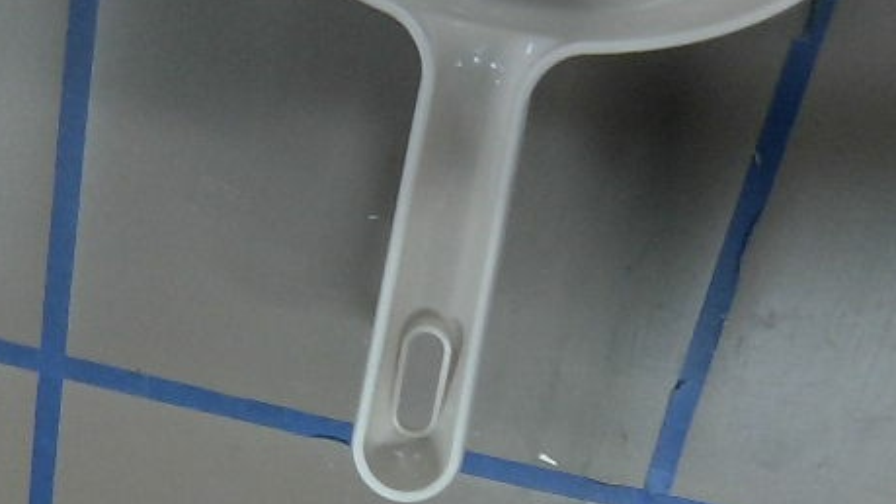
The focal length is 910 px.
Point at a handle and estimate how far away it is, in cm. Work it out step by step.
Position in the image: (479, 71)
Opposite edges: (386, 496), (484, 28)
Size in pixels = sqrt((484 - 386)**2 + (496 - 28)**2) = 478 px
True size ~ 15.3 cm
Depth = focal length * true size / size in pixels = 910 * 15.3 / 478 = 29.1 cm
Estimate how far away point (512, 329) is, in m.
0.342
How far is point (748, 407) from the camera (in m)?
0.347
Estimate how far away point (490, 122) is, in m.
0.294
